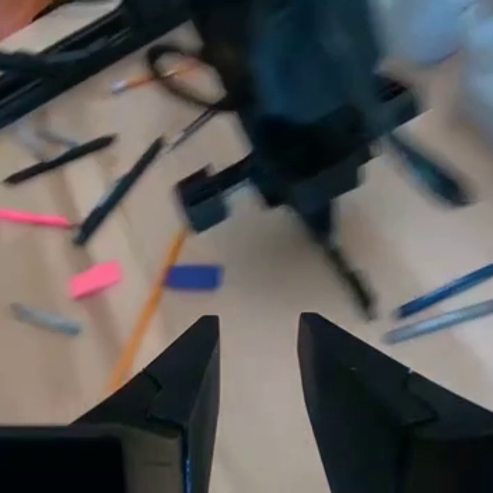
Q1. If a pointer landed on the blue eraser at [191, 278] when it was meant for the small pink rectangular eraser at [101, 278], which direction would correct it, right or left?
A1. left

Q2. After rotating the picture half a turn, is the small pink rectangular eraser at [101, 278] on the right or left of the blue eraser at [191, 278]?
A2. right

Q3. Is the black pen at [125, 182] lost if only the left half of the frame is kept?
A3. no

